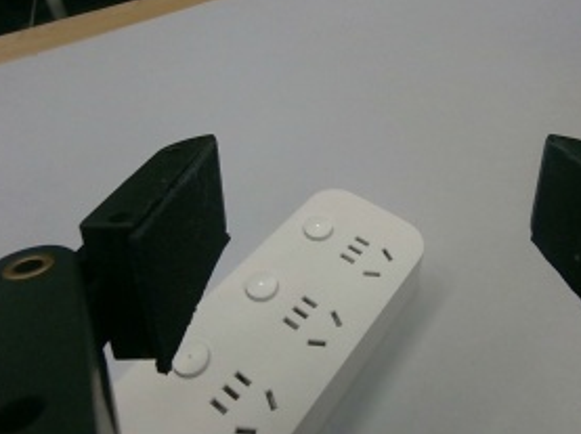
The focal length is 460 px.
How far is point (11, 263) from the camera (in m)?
0.069
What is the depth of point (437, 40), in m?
0.439
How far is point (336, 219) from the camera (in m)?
0.232
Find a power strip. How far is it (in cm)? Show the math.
Pixel: (307, 319)
Edges: (223, 283), (336, 401)
Apparent span = sqrt((336 - 223)^2 + (401 - 283)^2) = 163 px
Actual span ≈ 7.0 cm
Distance = focal length * actual span / apparent span = 460 * 7.0 / 163 = 19.8 cm
